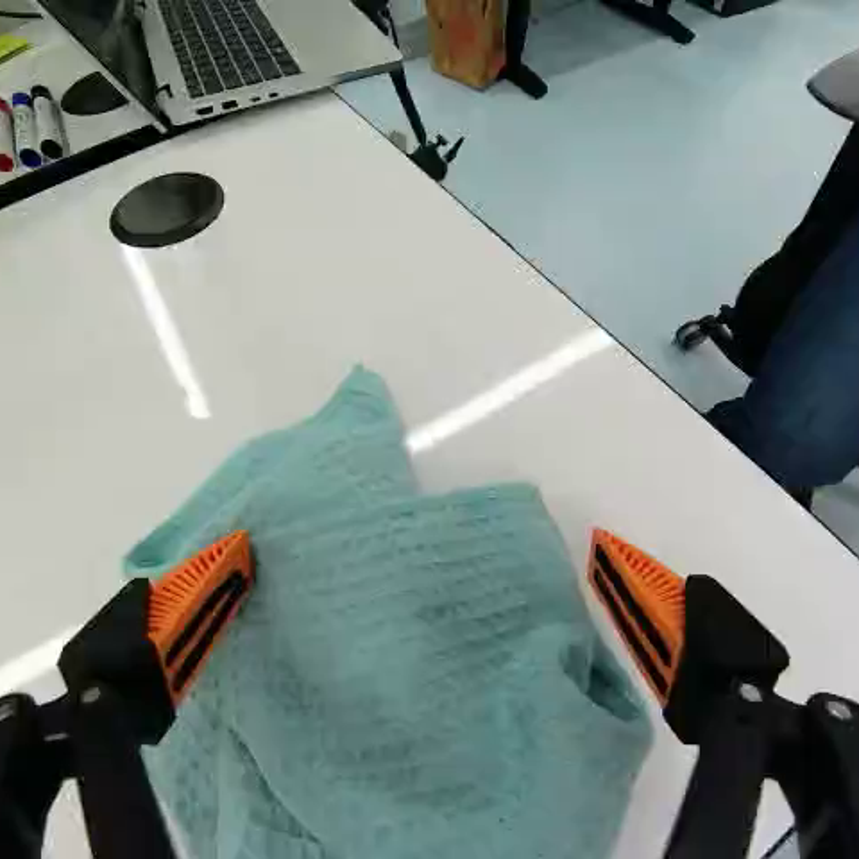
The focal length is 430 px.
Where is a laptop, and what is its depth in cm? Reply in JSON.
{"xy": [194, 61], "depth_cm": 40.6}
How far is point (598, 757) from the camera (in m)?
0.144
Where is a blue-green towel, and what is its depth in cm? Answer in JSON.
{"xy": [412, 697], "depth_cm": 15.4}
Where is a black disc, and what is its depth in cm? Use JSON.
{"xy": [167, 210], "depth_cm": 33.5}
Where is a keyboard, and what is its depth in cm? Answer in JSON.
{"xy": [226, 43], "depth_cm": 42.2}
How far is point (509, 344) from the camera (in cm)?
26.3
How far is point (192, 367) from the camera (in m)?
0.265
